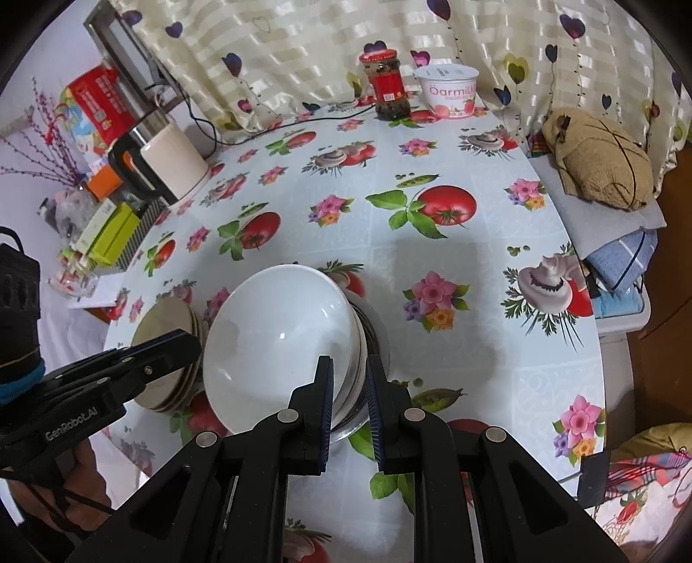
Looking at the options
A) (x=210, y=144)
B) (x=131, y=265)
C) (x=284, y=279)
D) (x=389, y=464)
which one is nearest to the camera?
(x=389, y=464)

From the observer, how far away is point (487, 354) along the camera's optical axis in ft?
0.610

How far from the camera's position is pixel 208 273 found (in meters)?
0.344

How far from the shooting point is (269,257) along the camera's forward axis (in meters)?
0.315

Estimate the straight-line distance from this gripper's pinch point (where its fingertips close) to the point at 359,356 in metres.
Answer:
0.010

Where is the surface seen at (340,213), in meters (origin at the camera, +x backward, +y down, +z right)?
(-0.312, -0.098, -0.006)

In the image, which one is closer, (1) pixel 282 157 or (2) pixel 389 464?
(2) pixel 389 464

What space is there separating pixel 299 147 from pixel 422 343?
1.404 feet

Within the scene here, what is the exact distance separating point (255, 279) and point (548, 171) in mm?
620

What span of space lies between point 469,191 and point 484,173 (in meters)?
0.044

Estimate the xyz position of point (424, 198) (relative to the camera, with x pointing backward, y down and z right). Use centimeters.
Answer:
(-28.4, -11.2, 9.2)

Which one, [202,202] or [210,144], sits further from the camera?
[210,144]

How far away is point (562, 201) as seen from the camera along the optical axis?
390 millimetres

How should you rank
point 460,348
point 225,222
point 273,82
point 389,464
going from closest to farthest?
point 389,464
point 460,348
point 225,222
point 273,82

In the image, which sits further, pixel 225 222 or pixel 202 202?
pixel 202 202

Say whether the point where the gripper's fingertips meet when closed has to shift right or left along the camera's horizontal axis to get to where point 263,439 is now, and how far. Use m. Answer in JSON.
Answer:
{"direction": "left", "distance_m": 0.025}

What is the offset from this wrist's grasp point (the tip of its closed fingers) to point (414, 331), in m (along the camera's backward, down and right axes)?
(-0.087, -0.006, 0.057)

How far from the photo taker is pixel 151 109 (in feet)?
1.160

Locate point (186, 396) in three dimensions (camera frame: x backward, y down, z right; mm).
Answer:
(-256, 118, -186)

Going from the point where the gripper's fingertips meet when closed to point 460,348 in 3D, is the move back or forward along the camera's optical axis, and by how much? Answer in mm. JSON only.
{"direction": "forward", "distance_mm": 67}

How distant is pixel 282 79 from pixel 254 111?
12.2cm

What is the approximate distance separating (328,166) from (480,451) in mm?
405

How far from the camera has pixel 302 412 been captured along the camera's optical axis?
0.083 m

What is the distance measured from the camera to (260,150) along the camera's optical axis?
505mm

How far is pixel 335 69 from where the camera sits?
425mm

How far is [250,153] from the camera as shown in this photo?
52.2cm

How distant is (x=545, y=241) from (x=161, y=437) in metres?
0.489
